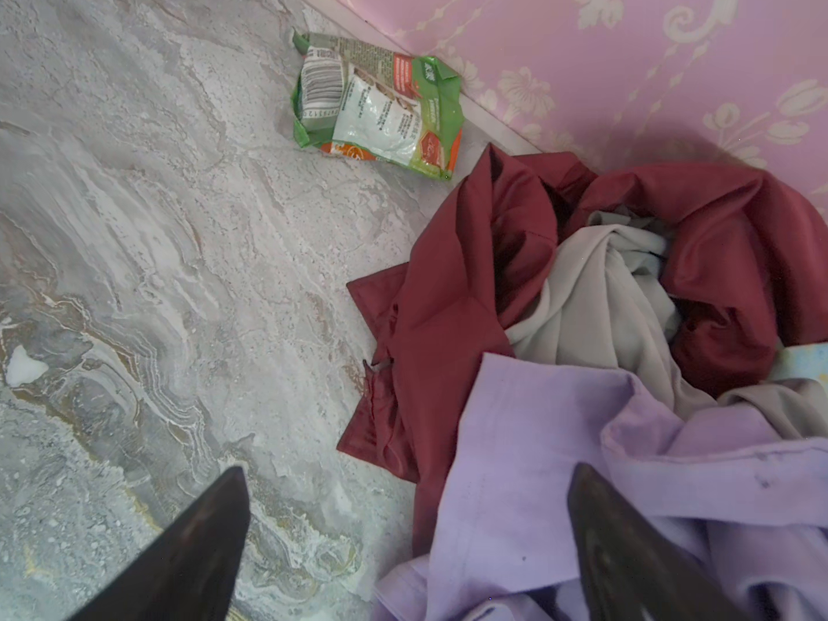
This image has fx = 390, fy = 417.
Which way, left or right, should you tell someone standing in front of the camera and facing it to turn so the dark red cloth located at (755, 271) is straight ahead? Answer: Left.
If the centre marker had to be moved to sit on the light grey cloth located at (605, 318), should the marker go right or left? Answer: Right.
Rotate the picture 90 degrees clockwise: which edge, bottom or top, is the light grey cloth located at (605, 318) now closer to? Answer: Bottom.
